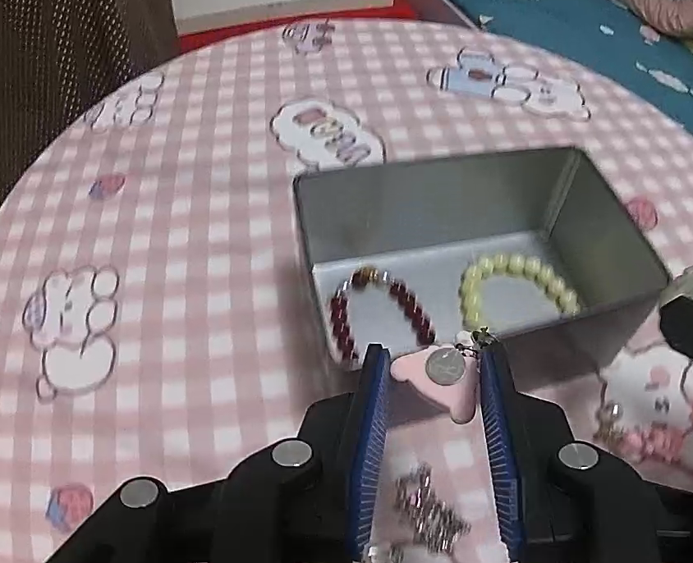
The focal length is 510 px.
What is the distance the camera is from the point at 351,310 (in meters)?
0.253

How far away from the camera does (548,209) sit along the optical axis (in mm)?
267

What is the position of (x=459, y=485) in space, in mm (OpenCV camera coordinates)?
(45, 88, 202)

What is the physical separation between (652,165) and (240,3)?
1213mm

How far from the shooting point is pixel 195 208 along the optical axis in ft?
0.980

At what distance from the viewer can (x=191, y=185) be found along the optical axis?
1.017 ft

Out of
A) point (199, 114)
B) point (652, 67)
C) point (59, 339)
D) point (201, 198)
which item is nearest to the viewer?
point (59, 339)

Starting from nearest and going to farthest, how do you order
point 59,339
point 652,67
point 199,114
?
point 59,339
point 199,114
point 652,67

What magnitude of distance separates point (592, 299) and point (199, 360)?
0.662 feet

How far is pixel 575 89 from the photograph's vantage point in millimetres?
386

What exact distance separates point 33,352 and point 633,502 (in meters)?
0.276

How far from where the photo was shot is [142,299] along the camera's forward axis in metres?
0.259

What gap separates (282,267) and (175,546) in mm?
210

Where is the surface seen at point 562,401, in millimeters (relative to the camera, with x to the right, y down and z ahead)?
(101, 60, 223)

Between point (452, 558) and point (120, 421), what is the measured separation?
0.519ft

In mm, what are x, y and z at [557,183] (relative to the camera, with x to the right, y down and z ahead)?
(111, -52, 250)

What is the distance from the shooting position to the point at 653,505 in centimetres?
5.9

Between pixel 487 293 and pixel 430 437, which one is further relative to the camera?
pixel 487 293

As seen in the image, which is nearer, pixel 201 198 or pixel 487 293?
pixel 487 293

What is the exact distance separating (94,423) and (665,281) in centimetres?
26.5

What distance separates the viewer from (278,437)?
0.710 ft

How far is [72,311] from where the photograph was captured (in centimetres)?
25.3

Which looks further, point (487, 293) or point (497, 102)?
point (497, 102)
